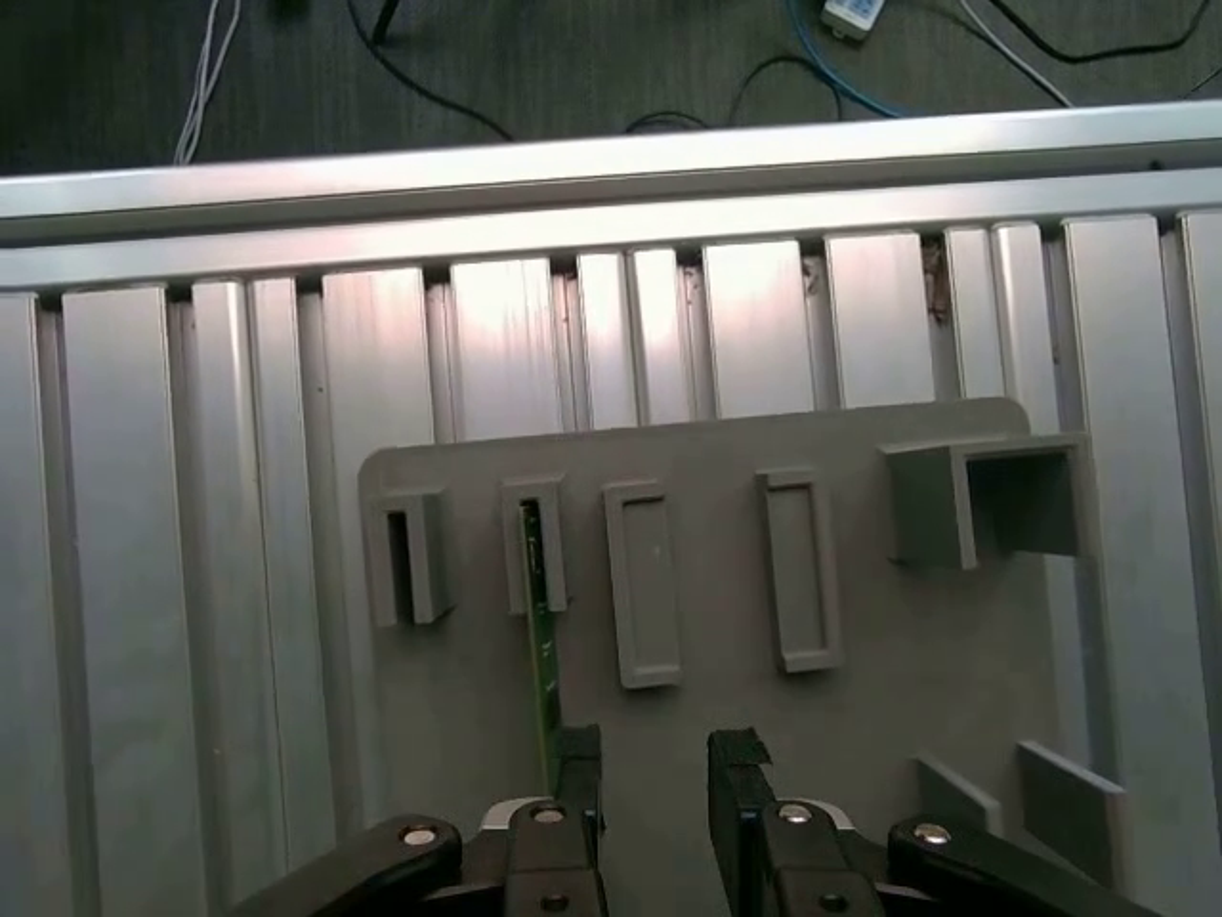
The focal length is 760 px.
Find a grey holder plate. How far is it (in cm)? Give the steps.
Position in the image: (732, 581)
Endpoints: (381, 696), (1049, 638)
Size in pixels = sqrt((1049 - 381)**2 + (696 - 638)**2) = 671 px
True size ~ 20.5 cm
Distance from the camera = focal length * true size / size in pixels = 760 * 20.5 / 671 = 23.2 cm
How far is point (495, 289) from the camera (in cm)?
23.7
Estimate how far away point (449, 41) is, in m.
1.092
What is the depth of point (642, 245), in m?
0.239
